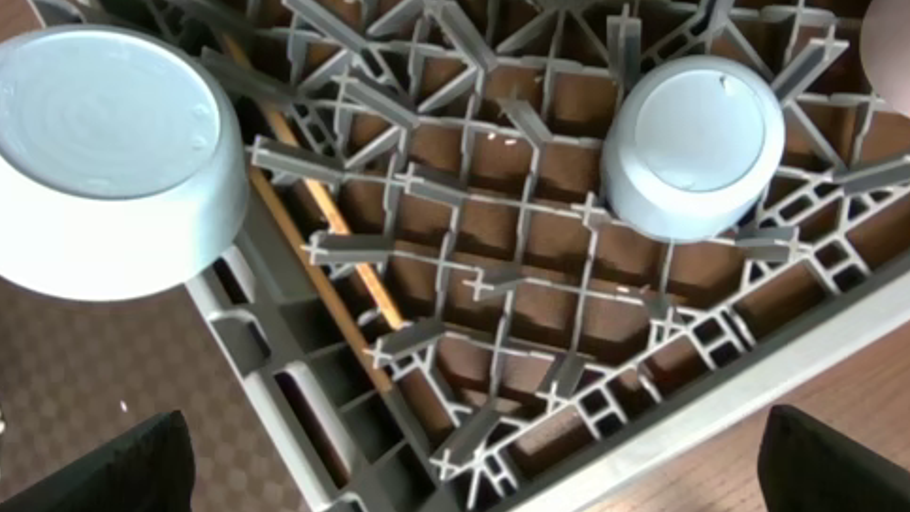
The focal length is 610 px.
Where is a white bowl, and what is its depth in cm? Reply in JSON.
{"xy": [95, 176], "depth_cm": 22.4}
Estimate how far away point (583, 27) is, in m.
0.314
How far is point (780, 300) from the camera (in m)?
0.298
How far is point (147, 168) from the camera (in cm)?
23.5
